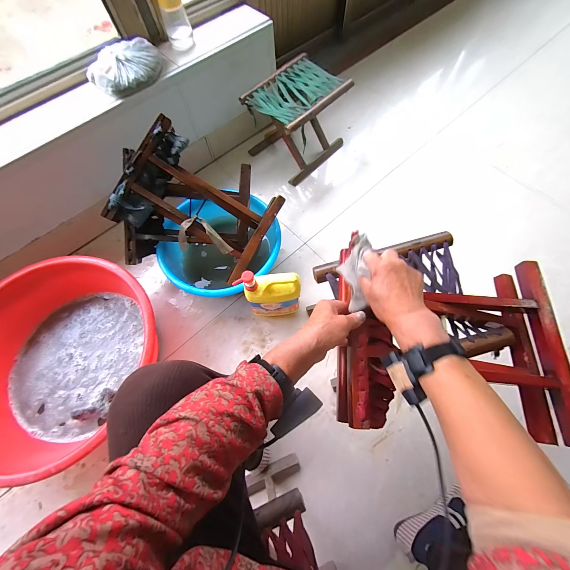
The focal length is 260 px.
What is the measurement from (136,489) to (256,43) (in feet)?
4.042

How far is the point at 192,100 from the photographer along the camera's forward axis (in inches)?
35.31

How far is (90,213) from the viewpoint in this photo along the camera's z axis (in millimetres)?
934

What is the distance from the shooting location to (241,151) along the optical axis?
1.137 metres

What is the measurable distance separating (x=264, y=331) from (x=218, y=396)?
53.9cm

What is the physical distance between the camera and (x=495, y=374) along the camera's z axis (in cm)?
53.7

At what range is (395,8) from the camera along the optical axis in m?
1.463

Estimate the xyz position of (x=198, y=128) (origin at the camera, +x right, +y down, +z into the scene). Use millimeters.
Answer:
(-324, -587, 989)

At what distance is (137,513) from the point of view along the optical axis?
0.214m

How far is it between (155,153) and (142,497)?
0.758 meters

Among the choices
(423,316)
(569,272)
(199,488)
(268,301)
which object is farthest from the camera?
(569,272)

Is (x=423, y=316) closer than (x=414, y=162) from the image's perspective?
Yes

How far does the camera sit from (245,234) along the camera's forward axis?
846 millimetres

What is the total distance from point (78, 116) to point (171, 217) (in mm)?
430

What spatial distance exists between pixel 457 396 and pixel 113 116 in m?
1.020

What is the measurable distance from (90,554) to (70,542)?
0.074ft

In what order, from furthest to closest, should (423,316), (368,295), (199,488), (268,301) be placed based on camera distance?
(268,301) → (368,295) → (423,316) → (199,488)

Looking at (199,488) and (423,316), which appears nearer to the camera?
(199,488)

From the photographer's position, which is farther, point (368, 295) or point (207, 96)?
point (207, 96)

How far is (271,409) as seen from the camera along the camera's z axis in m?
0.321

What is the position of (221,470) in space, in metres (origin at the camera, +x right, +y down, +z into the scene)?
(-0.067, 0.196, 0.280)

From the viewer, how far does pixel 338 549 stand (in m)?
0.642

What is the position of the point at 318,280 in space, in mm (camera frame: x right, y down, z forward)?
(73, -10, 566)
